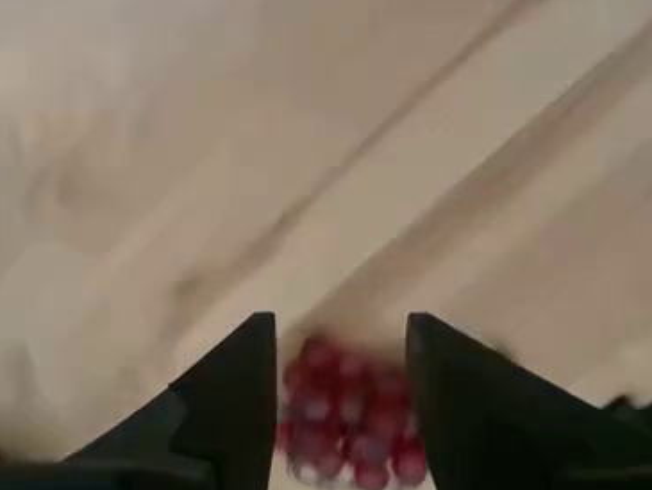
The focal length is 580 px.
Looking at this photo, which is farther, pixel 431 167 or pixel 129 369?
pixel 129 369

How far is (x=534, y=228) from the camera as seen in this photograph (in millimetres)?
296

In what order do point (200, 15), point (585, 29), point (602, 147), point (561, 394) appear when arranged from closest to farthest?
1. point (561, 394)
2. point (200, 15)
3. point (585, 29)
4. point (602, 147)

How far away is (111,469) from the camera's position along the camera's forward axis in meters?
0.034

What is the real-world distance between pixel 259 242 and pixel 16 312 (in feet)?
0.422

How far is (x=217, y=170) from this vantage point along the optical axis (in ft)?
0.872

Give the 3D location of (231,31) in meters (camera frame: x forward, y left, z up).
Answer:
(0.243, 0.041, 0.091)

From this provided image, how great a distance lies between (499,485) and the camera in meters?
0.070

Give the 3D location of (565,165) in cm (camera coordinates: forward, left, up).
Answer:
(28.4, -11.4, 3.8)

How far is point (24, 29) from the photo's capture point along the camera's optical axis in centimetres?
23.2

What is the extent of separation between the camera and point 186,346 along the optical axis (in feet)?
0.986

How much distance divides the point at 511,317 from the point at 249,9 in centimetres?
20.4

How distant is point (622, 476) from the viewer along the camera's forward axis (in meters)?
0.049

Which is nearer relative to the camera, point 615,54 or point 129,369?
point 615,54

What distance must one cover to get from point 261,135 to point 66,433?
201mm

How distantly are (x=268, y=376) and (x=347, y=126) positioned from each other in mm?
193

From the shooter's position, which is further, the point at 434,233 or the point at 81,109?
the point at 434,233

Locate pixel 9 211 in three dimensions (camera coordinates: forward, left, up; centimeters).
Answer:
(26.2, 14.9, 1.6)

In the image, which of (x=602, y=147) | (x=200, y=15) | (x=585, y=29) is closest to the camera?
(x=200, y=15)

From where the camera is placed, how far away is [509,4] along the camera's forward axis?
0.826ft

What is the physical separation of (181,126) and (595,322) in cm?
24.0

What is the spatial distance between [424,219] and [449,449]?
0.208 m

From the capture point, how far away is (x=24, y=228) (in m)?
0.266
